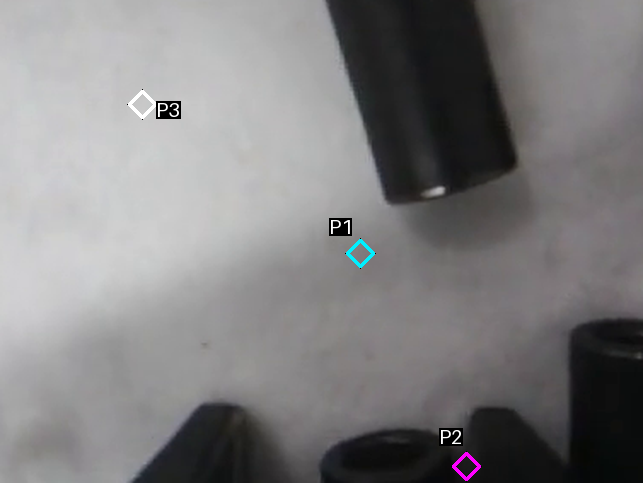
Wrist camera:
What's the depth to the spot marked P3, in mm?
107 mm

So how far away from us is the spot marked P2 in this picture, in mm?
115 mm

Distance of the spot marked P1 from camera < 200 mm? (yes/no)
Yes

